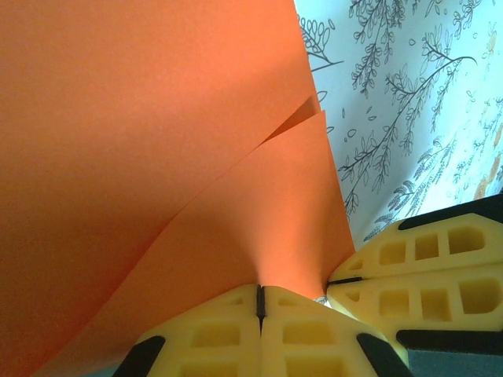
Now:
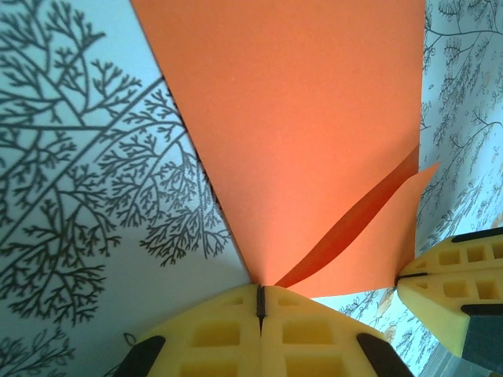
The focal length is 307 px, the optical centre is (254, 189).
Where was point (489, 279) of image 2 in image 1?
[438, 287]
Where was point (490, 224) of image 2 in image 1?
[475, 187]
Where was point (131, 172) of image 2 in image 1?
out of view
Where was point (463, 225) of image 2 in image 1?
[433, 196]
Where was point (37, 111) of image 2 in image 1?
out of view
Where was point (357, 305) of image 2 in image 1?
hidden
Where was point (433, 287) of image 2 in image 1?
[366, 299]
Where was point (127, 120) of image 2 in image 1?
out of view
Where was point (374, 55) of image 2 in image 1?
out of view
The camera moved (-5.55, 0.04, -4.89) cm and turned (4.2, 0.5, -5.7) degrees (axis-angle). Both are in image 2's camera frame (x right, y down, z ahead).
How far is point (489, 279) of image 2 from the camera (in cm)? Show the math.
Same point in image 1: (438, 287)
Lens distortion: small
Without the rotation = (438, 287) rotated by (-4.2, -0.5, 5.7) degrees = (428, 330)
Shift in x = 428 - 489 = -61 px
Pixels from centre = 428 - 254 = 174 px
Depth = (focal length × move right - pixels from centre × move ahead) / shift = (307 × (-5.55) - 174 × (-4.89)) / (-61) = (-1703.85 - (-850.86)) / (-61) = -852.99 / (-61) = 14.0 cm
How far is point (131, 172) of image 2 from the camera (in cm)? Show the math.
Same point in image 1: out of view, so can't triangulate
Depth ≈ 6.0 cm
